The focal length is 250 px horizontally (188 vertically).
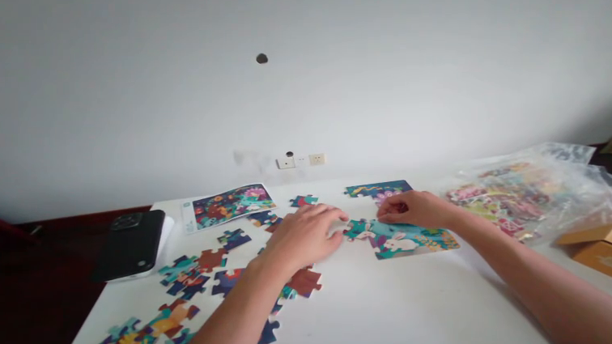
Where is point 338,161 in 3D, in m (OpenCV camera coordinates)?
(0.189, -0.075, 1.436)

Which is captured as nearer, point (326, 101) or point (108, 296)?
point (108, 296)

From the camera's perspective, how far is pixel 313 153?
1430 mm

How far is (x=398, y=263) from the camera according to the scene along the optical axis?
1.098 feet

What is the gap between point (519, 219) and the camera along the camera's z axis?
35.8cm

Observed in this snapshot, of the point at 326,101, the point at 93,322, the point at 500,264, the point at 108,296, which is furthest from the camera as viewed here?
the point at 326,101

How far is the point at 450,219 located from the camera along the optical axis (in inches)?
12.58

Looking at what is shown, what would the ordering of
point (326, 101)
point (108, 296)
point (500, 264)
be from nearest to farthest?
point (500, 264) < point (108, 296) < point (326, 101)

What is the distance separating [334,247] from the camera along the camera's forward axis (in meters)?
0.34

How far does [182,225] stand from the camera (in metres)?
0.49

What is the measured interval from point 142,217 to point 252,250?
8.59 inches

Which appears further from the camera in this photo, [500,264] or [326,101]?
[326,101]

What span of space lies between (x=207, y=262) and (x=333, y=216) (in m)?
0.23

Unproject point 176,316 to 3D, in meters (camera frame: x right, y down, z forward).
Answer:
(-0.170, 0.251, 0.309)

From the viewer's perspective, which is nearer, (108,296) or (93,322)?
(93,322)

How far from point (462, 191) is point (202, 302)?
19.00 inches

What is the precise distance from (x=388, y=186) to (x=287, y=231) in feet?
0.93

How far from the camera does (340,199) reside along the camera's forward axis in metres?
1.52

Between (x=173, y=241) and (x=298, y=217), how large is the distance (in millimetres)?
258

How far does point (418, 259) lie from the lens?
0.34 meters

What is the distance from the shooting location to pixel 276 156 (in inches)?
57.10

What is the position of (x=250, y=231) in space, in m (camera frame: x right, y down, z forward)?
(-0.099, 0.142, 0.447)

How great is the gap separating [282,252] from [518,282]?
279 mm
